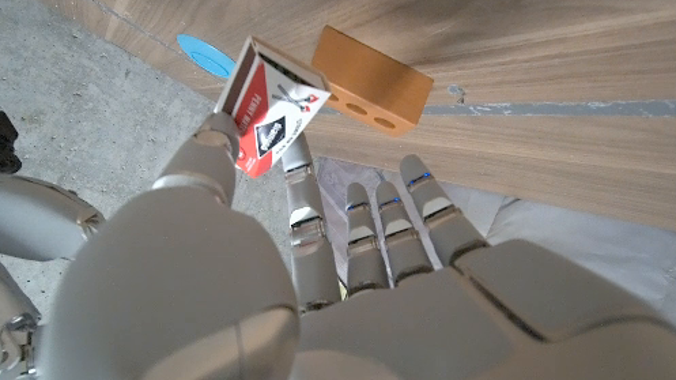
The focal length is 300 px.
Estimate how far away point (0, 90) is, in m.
0.550
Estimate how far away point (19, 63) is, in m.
0.559
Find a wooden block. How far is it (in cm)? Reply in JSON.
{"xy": [382, 90], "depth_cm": 25.1}
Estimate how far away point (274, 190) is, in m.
0.873
